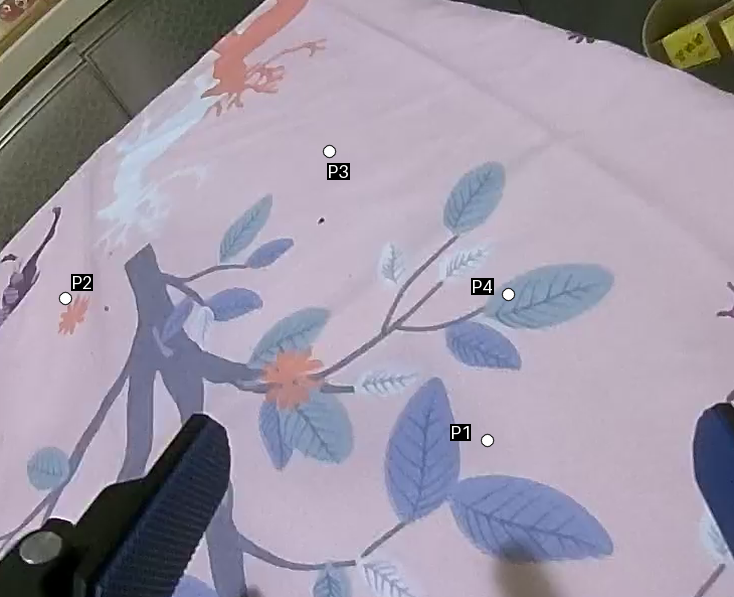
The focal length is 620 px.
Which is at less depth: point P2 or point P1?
point P1
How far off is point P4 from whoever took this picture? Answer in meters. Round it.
0.23
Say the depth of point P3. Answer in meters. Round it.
0.34
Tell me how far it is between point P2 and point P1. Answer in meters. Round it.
0.33
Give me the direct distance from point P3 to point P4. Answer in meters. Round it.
0.16
